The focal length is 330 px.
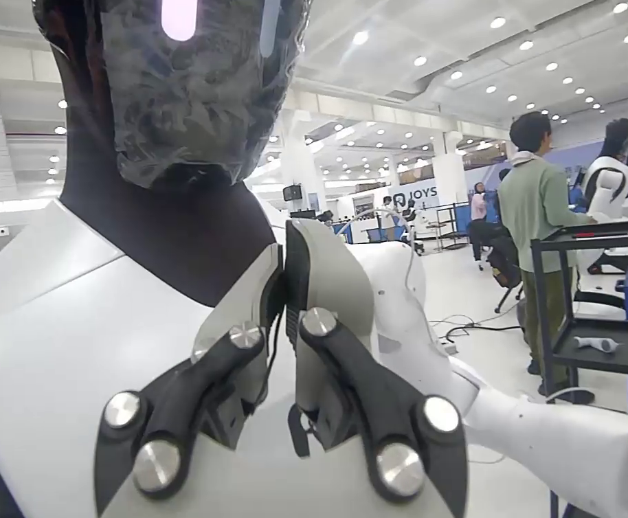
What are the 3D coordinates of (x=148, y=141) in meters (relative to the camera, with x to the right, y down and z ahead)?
(-0.092, -0.066, 0.170)

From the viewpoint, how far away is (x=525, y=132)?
6.812 ft

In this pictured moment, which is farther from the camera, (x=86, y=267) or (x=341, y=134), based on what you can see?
(x=341, y=134)

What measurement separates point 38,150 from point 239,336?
20.525ft

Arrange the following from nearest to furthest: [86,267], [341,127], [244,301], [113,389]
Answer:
[244,301] → [113,389] → [86,267] → [341,127]

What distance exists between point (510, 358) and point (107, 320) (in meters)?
3.02

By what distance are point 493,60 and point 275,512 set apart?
687.7 centimetres

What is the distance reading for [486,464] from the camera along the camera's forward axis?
1.69 metres

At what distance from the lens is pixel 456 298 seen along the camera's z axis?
4.08 meters

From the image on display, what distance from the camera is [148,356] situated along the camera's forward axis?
16.8 cm

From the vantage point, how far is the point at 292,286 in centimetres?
11.8

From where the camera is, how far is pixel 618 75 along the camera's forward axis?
19.224 feet

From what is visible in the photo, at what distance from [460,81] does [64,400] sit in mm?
7131

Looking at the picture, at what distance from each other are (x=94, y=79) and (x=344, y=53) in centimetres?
523.7

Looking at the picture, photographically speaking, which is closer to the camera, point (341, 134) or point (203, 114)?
point (203, 114)

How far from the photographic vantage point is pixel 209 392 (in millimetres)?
74

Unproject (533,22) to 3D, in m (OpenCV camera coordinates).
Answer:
(3.050, -3.261, 4.542)

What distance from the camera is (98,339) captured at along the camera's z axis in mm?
164

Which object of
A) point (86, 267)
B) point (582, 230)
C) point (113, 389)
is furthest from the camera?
point (582, 230)

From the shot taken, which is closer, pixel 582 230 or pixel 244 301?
pixel 244 301

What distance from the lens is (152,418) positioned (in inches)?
2.56

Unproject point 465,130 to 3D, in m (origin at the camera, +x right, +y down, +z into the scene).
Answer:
(2.852, -2.411, 6.388)

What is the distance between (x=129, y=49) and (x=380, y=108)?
6.51 m
